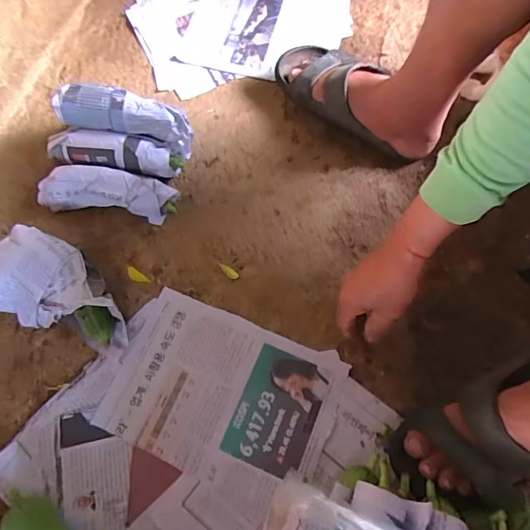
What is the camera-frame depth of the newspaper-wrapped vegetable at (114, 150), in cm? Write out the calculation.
Opposite edges: (47, 142), (182, 162)
True span parallel to the image plane ≈ 20.1 cm
Span in the image = √((182 - 47)² + (162 - 142)²) = 136 px
Focal length ≈ 420 px
Depth = focal length × true span / span in the image = 420 × 20.1 / 136 = 62.1 cm
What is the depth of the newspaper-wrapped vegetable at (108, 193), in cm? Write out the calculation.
Opposite edges: (38, 182), (174, 201)
True span parallel to the image plane ≈ 19.7 cm
Span in the image = √((174 - 38)² + (201 - 182)²) = 137 px
Depth = focal length × true span / span in the image = 420 × 19.7 / 137 = 60.4 cm
